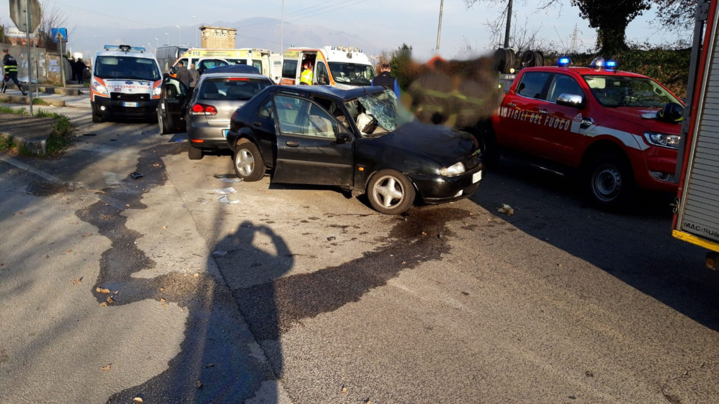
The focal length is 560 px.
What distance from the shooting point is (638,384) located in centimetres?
361

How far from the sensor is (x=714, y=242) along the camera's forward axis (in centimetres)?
428

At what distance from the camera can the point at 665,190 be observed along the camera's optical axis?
705 centimetres

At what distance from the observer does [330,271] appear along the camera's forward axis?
17.9ft

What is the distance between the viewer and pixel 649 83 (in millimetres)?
8750

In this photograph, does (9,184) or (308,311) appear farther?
(9,184)

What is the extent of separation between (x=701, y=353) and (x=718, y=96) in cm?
190

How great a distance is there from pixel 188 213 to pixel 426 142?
3263mm

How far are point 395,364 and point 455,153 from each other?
399 centimetres

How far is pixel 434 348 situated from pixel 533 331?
854 mm

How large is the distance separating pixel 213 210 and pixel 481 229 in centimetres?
353

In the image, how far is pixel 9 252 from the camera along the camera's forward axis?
588 centimetres

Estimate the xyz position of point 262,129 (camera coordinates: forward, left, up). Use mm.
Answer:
(8469, 1468, 1093)

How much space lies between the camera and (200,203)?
25.8ft

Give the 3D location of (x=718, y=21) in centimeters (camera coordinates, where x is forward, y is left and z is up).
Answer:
(422, -269, 136)

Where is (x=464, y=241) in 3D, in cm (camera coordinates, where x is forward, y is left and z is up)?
(646, -121, -46)

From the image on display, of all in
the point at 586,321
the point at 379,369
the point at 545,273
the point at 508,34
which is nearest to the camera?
the point at 379,369

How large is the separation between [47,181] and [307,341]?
263 inches

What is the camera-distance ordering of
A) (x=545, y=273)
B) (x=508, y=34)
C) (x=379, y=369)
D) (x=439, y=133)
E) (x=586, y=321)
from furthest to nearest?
(x=508, y=34), (x=439, y=133), (x=545, y=273), (x=586, y=321), (x=379, y=369)

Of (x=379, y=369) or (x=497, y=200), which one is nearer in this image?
(x=379, y=369)

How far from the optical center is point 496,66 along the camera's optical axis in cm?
1261

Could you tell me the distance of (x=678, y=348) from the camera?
4.11 m

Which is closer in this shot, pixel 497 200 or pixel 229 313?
pixel 229 313
